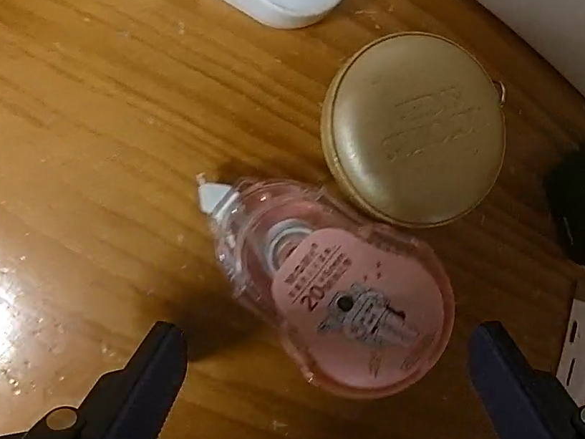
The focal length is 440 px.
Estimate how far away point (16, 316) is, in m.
0.097
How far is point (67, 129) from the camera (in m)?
0.098
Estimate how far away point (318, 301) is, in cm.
9.8
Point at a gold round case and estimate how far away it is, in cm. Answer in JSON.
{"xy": [412, 127], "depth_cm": 10.2}
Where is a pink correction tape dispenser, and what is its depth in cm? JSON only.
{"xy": [347, 298], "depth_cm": 9.9}
